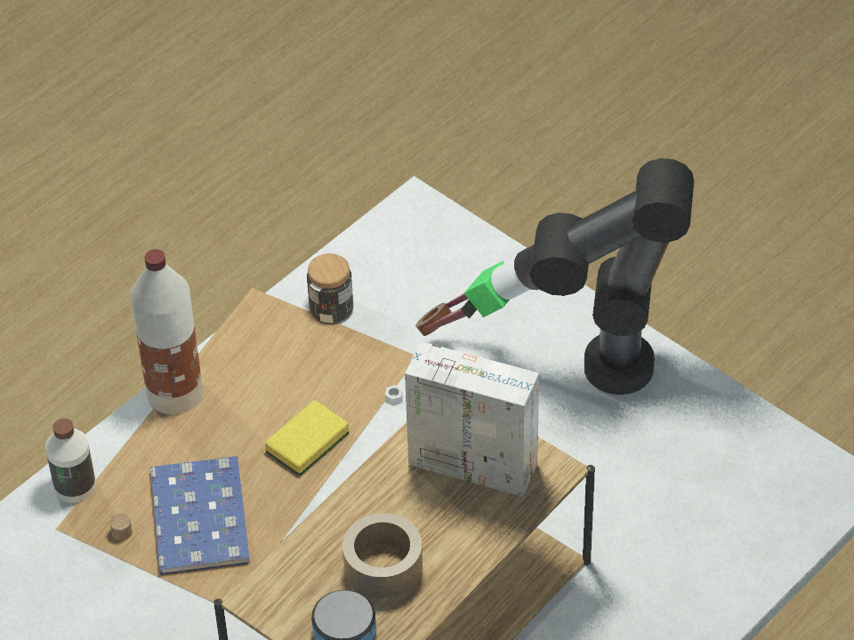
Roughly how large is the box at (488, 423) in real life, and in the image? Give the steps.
Actual span ~ 18.9 cm
Edge pixels: (405, 401), (538, 436)
Span in the image = sqrt((538 - 405)**2 + (436 - 401)**2) = 138 px
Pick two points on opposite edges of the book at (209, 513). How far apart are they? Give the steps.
Actual span ~ 13.0 cm
Edge pixels: (155, 520), (243, 510)
Span in the image = sqrt((243 - 155)**2 + (520 - 510)**2) = 89 px
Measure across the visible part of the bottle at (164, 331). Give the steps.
Actual span ~ 8.5 cm
Edge pixels: (137, 336), (194, 327)
Span in the image = sqrt((194 - 137)**2 + (336 - 327)**2) = 58 px
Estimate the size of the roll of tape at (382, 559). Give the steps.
Actual span ~ 11.7 cm
Edge pixels: (382, 513), (382, 597)
Span in the image = 597 - 513 = 84 px
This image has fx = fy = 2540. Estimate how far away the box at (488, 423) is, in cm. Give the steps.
Depth = focal length * actual span / span in the image = 2540 * 18.9 / 138 = 347.9 cm
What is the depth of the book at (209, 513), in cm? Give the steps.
Depth = focal length * actual span / span in the image = 2540 * 13.0 / 89 = 371.0 cm
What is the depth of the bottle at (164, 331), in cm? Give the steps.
Depth = focal length * actual span / span in the image = 2540 * 8.5 / 58 = 372.2 cm
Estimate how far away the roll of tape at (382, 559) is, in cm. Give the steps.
Depth = focal length * actual span / span in the image = 2540 * 11.7 / 84 = 353.8 cm
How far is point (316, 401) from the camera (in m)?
3.906
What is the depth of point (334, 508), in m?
3.523
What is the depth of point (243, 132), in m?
5.687
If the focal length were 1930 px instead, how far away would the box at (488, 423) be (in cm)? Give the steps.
Depth = focal length * actual span / span in the image = 1930 * 18.9 / 138 = 264.3 cm
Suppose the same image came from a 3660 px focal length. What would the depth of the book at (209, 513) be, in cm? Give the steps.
Depth = focal length * actual span / span in the image = 3660 * 13.0 / 89 = 534.6 cm
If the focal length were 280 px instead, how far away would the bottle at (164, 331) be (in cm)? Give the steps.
Depth = focal length * actual span / span in the image = 280 * 8.5 / 58 = 41.0 cm
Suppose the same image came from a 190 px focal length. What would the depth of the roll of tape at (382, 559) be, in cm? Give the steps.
Depth = focal length * actual span / span in the image = 190 * 11.7 / 84 = 26.5 cm
